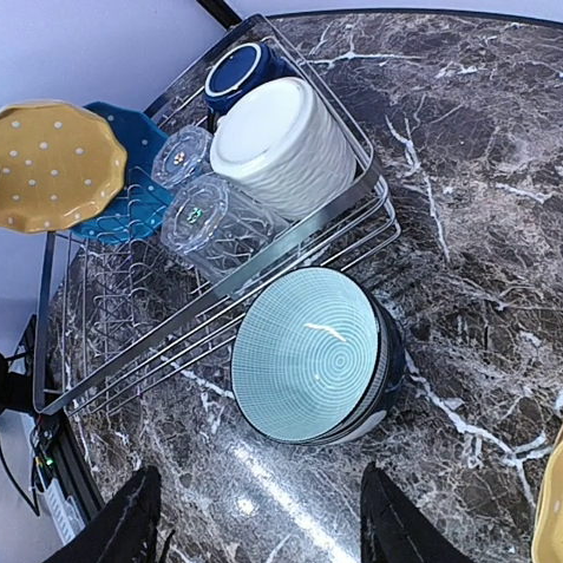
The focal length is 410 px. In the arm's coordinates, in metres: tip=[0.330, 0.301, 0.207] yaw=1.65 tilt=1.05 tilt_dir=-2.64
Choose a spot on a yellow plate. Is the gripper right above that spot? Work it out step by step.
Yellow plate: at (59, 156)
Where the gripper would land: (433, 467)
Offset right in the image ≈ -0.268 m
Offset up in the image ≈ 0.292 m
Image right, in the arm's axes = (cos(yaw), sin(yaw)) = (cos(1.65), sin(1.65)) = (-0.079, 0.997)
Image up, in the arm's axes = (-sin(yaw), cos(yaw)) = (-0.997, -0.079)
Move = offset right · image right + offset up · image up = -0.268 · (-0.079, 0.997) + 0.292 · (-0.997, -0.079) = (-0.270, -0.290) m
New position = tip + move = (0.330, 0.301) + (-0.270, -0.290) = (0.060, 0.011) m
Length of the move = √((-0.270)² + (-0.290)²) = 0.396 m
Lined up (within 0.02 m)? 0.396 ≥ 0.02, so no
